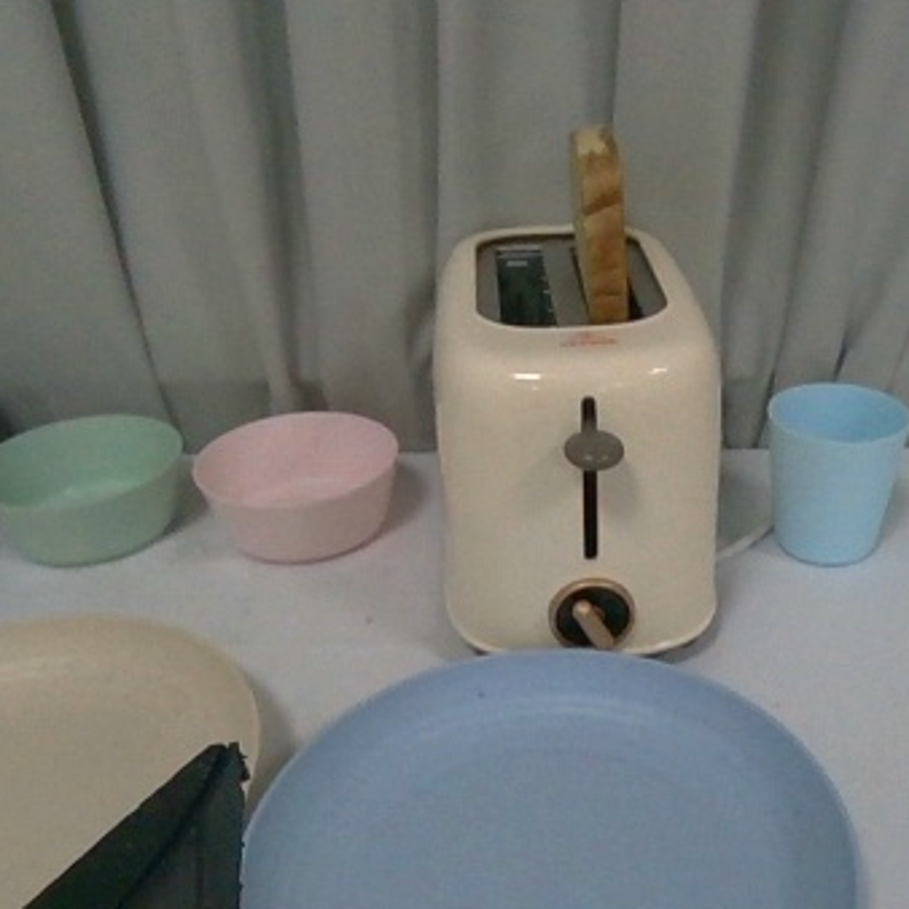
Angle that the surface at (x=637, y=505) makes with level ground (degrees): 89
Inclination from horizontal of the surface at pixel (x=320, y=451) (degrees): 61
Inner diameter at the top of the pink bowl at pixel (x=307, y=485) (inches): 4.2
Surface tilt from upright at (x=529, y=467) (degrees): 2
